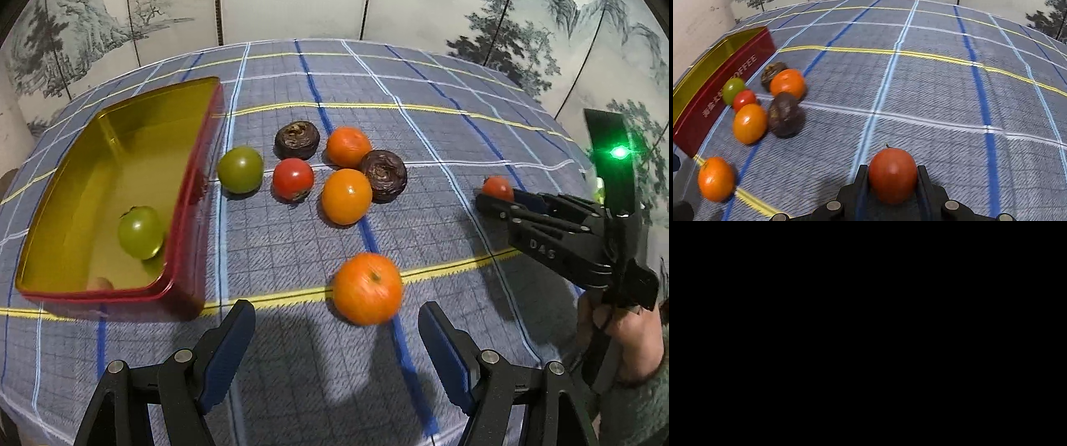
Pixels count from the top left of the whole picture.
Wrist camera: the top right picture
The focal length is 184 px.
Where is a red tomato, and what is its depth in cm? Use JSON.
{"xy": [892, 174], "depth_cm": 9.8}
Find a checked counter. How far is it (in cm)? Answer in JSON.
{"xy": [953, 100], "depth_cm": 17.5}
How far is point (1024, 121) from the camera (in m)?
0.156
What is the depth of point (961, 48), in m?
0.242
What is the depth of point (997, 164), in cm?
12.9
